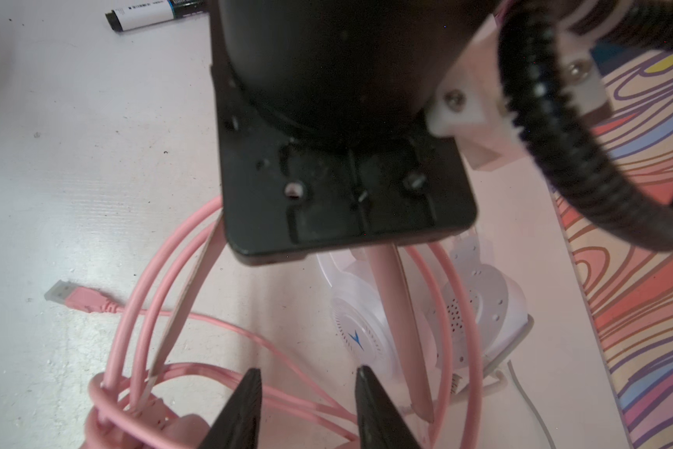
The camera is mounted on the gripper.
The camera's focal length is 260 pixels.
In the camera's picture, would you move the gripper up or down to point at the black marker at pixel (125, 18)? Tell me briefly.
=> Up in the wrist-cam view.
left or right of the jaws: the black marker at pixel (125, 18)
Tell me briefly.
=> I'd say left.
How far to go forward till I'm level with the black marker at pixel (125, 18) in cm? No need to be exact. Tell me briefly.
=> 28 centimeters.
